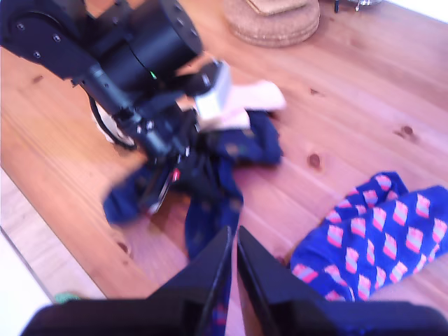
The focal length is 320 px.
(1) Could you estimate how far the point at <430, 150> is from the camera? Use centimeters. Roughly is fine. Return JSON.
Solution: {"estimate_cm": 44}
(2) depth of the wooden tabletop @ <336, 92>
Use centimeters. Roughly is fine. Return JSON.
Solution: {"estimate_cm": 51}
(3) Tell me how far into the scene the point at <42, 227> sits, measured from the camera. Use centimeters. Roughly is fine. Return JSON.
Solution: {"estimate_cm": 38}
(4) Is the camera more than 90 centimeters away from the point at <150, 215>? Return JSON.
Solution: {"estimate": false}
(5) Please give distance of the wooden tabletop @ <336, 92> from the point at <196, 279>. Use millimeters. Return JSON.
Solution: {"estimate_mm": 480}
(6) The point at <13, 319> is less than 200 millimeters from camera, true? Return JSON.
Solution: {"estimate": false}
